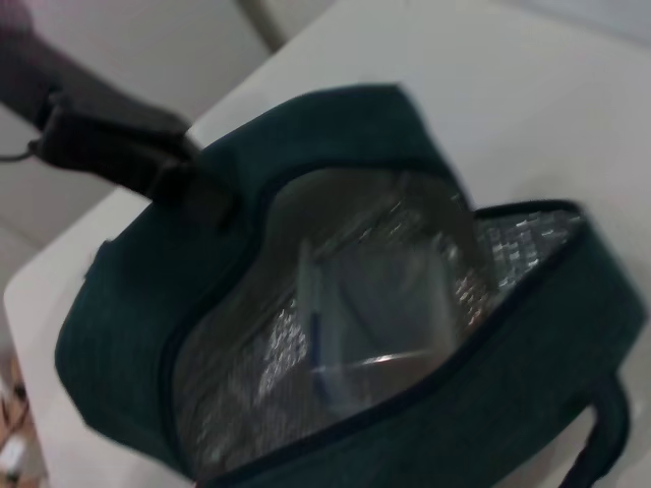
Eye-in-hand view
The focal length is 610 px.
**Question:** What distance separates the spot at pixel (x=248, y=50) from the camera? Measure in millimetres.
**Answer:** 1308

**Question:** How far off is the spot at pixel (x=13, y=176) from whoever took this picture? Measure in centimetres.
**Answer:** 127.7

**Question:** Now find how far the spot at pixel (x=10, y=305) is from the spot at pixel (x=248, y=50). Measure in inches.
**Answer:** 31.9

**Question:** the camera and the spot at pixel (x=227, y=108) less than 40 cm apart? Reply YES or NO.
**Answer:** NO

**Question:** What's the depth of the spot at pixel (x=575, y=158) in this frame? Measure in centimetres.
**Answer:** 46.4

